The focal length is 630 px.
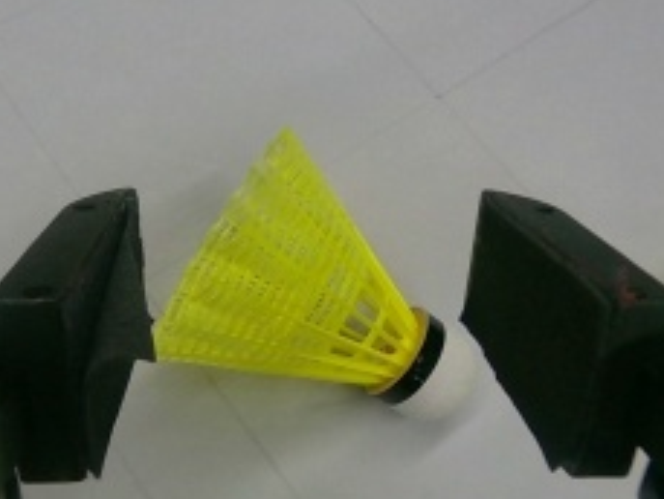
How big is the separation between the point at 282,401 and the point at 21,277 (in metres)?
0.105

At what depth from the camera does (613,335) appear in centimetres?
8.0

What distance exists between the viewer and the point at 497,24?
242 millimetres

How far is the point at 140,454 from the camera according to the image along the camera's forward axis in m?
0.159

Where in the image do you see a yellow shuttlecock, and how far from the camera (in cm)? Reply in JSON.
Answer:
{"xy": [300, 291], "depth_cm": 13.6}

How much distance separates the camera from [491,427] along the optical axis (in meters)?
0.182

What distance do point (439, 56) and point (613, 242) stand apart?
0.087 meters

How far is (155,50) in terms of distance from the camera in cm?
20.8

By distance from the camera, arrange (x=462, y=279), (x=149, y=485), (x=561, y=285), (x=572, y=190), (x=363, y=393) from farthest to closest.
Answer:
(x=572, y=190) → (x=462, y=279) → (x=363, y=393) → (x=149, y=485) → (x=561, y=285)

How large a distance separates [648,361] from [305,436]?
0.106 m

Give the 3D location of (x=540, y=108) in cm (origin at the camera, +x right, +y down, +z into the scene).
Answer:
(7.3, -4.9, 23.1)

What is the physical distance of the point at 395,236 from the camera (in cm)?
20.0

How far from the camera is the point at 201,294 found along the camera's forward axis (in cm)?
12.7

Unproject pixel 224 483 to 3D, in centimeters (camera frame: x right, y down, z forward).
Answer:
(-2.8, 6.1, 16.1)

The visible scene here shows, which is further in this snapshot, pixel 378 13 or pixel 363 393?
pixel 378 13

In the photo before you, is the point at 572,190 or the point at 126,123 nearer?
the point at 126,123

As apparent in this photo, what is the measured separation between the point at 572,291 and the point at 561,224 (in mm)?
17

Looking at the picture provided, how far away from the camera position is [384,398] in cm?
16.4
